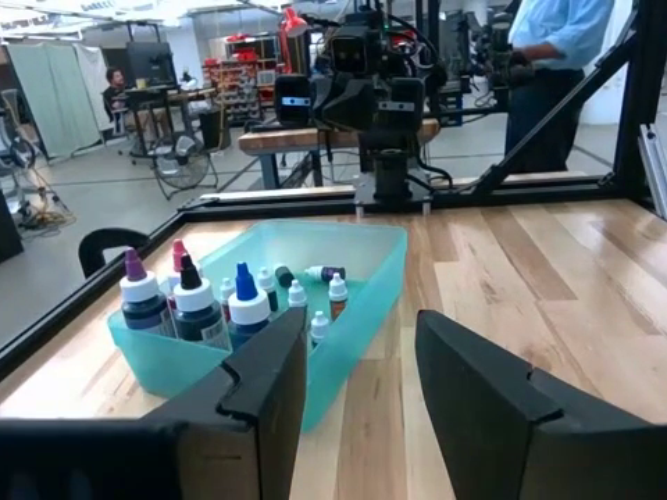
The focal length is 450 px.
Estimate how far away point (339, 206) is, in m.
0.777
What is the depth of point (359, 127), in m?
0.527
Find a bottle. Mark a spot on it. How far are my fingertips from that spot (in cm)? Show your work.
Where the fingertips would meet: pixel (369, 333), depth: about 11.0 cm
Bottle: pixel (200, 324), depth: about 33.2 cm
Ahead = object depth - fingertip depth = 33.2 - 11.0 = 22.2 cm
Right of the fingertips: about -10.4 cm
Down from the fingertips: about 3.2 cm
Total distance = sqrt(ahead^2 + right^2 + down^2) = sqrt(22.2^2 + (-10.4)^2 + 3.2^2) = 24.7 cm
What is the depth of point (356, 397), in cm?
35.0
